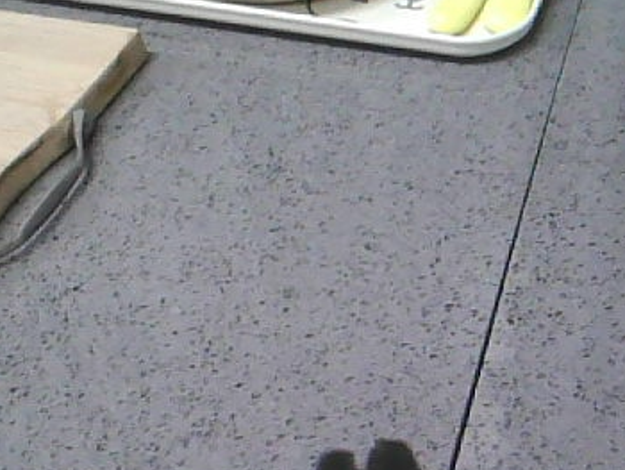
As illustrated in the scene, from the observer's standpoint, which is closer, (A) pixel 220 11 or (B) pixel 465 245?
(B) pixel 465 245

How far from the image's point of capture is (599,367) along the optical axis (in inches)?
12.09

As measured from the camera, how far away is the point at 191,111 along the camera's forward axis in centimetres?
44.4

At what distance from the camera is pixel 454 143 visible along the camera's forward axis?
1.327ft

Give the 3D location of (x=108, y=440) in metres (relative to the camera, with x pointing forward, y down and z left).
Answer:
(0.309, 0.072, 0.071)

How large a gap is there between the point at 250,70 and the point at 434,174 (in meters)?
0.13

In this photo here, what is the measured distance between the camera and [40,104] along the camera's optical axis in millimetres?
430

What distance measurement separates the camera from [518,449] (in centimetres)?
28.7

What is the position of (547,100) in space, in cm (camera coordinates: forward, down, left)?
(42.0, -6.4, -11.3)

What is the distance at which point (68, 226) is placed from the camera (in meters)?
0.39

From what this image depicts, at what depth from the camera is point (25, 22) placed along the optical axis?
0.49 metres

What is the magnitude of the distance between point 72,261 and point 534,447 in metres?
0.20

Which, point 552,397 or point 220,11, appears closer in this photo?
point 552,397

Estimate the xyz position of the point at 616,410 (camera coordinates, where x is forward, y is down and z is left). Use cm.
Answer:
(29.4, 6.0, -10.4)

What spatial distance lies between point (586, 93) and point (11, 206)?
273 millimetres

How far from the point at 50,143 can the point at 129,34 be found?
0.275ft

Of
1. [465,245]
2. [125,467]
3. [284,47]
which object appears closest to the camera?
[125,467]

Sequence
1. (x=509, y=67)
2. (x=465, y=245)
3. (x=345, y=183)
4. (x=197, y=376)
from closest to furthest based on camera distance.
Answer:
1. (x=197, y=376)
2. (x=465, y=245)
3. (x=345, y=183)
4. (x=509, y=67)

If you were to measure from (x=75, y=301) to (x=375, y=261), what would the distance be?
121mm

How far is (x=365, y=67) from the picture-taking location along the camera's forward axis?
17.99 inches

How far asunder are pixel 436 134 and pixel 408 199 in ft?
0.15

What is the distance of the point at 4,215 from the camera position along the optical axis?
0.40m

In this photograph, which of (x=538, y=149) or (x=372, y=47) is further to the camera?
(x=372, y=47)
